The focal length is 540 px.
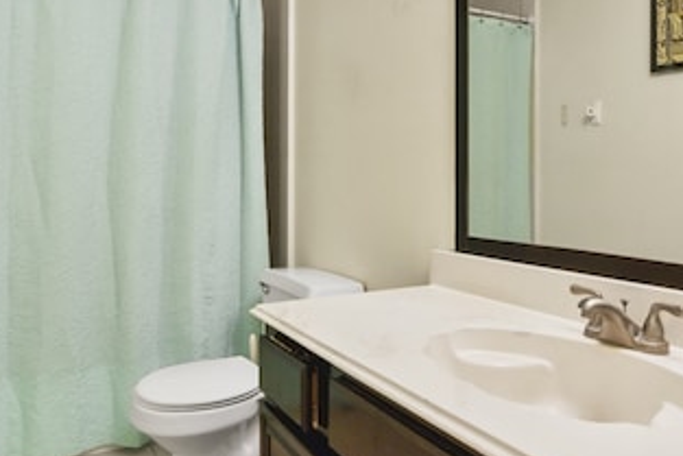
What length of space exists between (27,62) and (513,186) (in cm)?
169

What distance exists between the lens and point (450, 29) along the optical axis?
1.43 meters

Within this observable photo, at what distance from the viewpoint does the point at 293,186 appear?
2.34 meters

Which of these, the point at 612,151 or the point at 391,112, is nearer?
the point at 612,151

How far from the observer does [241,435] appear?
1.88 m

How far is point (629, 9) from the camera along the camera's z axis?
1047mm

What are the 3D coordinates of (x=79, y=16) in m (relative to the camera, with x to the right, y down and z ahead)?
(-0.95, -0.77, 1.87)

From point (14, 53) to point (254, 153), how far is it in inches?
36.6

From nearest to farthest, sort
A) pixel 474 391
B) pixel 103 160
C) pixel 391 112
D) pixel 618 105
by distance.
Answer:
pixel 474 391 < pixel 618 105 < pixel 391 112 < pixel 103 160

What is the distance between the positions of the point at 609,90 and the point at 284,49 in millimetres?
1514

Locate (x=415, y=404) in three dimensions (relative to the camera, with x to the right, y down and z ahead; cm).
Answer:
(10, 23, 76)

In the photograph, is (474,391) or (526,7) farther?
(526,7)

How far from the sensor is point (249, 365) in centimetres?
195

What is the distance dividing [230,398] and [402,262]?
67 cm

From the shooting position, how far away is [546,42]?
47.3 inches

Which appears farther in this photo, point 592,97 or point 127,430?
point 127,430

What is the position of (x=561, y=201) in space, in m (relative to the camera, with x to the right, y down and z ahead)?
(0.49, -0.07, 1.20)

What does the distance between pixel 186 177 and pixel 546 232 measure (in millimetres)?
1395

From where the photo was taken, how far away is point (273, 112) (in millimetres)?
2457

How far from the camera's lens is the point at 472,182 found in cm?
140

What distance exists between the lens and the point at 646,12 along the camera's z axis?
1.01m

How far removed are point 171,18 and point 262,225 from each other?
2.97ft

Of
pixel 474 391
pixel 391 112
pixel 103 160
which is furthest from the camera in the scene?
pixel 103 160
